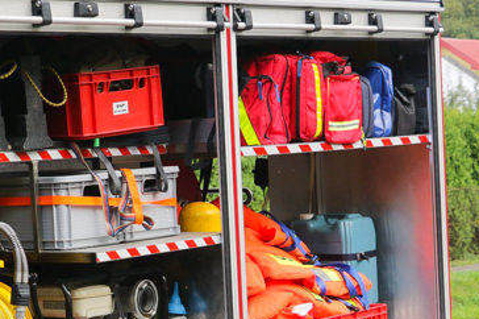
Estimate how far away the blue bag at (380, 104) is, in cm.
693.0
